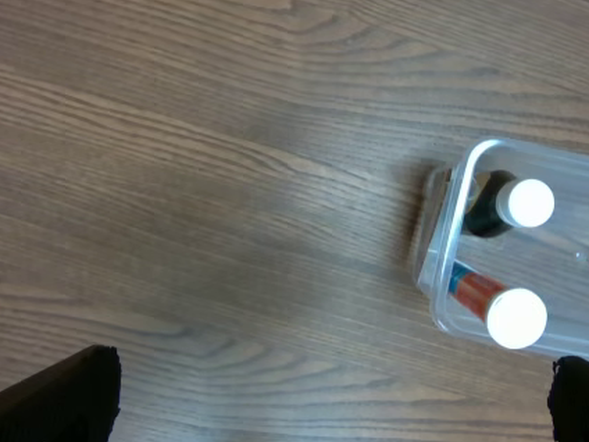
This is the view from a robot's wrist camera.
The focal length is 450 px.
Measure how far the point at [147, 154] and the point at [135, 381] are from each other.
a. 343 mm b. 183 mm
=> b. 183 mm
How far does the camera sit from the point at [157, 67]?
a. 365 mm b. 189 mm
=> a. 365 mm
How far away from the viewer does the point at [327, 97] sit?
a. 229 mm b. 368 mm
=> b. 368 mm
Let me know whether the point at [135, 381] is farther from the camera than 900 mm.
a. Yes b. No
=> b. No
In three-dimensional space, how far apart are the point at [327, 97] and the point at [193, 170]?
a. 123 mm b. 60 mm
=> a. 123 mm
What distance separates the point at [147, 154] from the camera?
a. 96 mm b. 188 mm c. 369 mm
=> c. 369 mm
